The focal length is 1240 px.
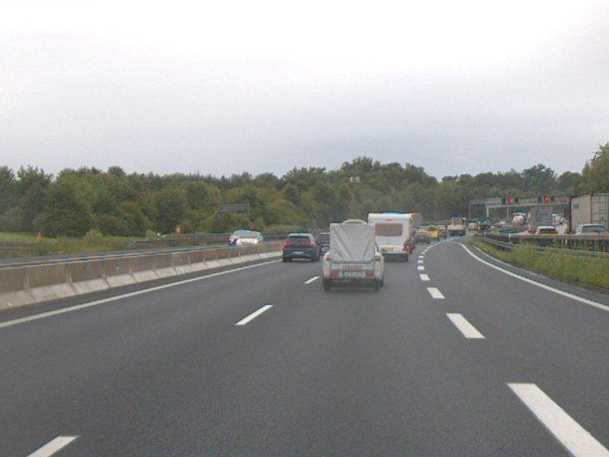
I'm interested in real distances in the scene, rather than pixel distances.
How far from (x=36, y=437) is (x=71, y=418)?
37.4 inches

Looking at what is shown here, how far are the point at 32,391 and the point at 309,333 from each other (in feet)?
25.0

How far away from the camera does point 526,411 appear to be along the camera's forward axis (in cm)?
1100

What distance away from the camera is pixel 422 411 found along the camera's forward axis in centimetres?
1094

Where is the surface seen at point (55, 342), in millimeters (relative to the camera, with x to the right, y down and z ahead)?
(-3534, 1542, 17921)

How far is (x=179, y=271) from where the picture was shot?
44.2 meters

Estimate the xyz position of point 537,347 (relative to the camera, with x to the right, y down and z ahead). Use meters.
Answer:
(3.29, 1.60, 17.34)

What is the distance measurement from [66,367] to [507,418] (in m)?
6.11

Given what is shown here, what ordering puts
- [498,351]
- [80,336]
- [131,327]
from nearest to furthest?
1. [498,351]
2. [80,336]
3. [131,327]

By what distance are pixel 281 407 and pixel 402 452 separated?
2.57 m

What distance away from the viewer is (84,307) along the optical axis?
26285mm

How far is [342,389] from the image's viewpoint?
12.4 m

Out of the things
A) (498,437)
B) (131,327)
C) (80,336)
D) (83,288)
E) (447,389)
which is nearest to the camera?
(498,437)

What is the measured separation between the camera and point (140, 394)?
1205 cm

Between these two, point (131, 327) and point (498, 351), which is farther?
point (131, 327)

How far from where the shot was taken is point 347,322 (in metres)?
22.3

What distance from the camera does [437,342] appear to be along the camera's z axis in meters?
17.9

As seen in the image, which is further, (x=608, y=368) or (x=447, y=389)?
(x=608, y=368)

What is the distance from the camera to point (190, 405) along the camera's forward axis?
1132 cm

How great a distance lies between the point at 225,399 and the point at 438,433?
8.71 ft

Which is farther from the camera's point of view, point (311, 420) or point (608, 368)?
point (608, 368)

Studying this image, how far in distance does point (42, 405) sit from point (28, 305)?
14.7 metres

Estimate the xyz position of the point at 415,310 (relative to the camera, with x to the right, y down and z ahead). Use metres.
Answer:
(2.32, 1.62, 25.73)
